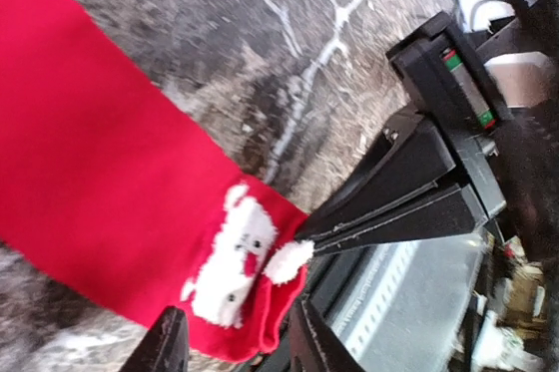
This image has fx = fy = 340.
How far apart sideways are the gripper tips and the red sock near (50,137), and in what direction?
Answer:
64 mm left
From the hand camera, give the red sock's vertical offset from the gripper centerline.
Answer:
41 mm up
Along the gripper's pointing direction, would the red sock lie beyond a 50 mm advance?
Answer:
no
